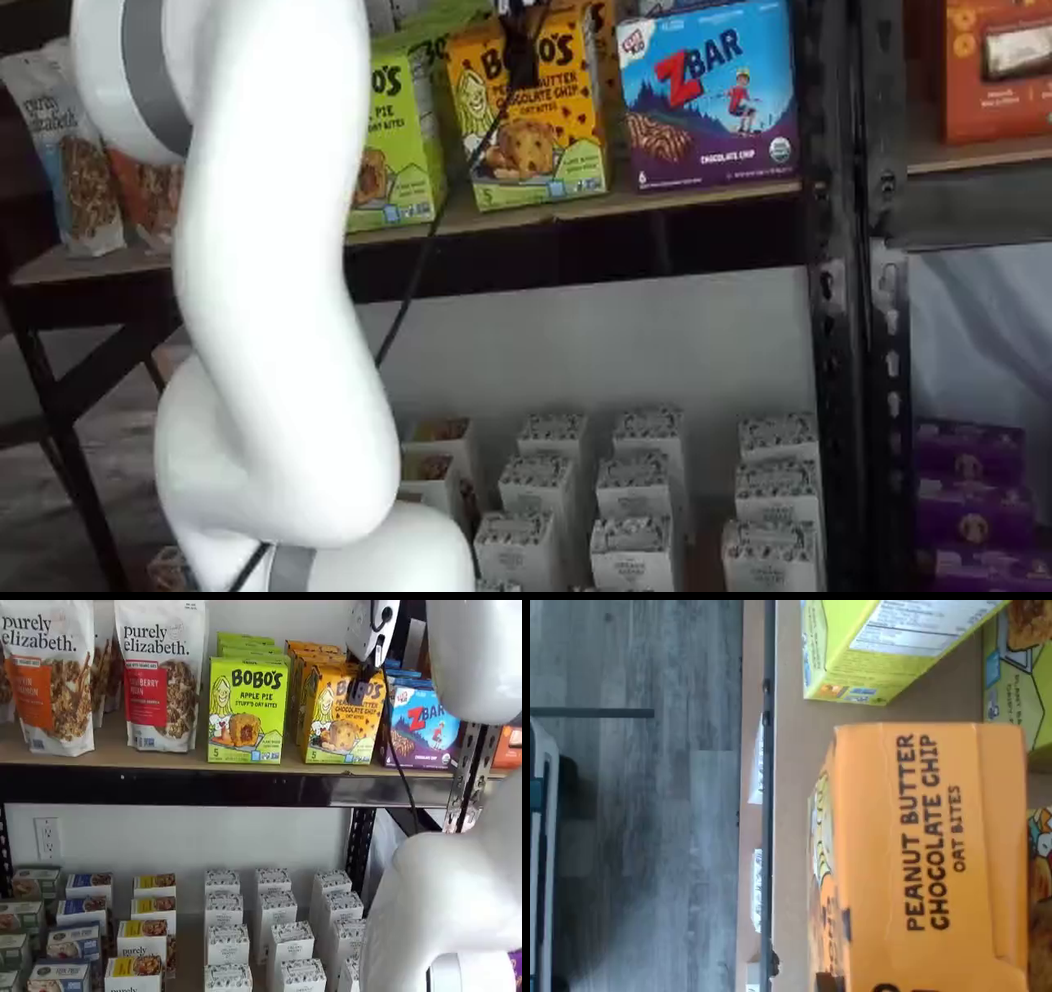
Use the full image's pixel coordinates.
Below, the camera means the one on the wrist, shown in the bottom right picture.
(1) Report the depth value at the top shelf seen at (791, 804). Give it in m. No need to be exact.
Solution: 0.27 m
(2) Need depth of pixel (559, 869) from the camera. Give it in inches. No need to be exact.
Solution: 36 in
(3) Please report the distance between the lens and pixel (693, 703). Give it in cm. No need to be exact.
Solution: 100 cm
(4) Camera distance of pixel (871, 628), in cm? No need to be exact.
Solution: 20 cm
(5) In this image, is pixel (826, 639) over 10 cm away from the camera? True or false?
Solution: true
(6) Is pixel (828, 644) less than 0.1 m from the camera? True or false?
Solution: false
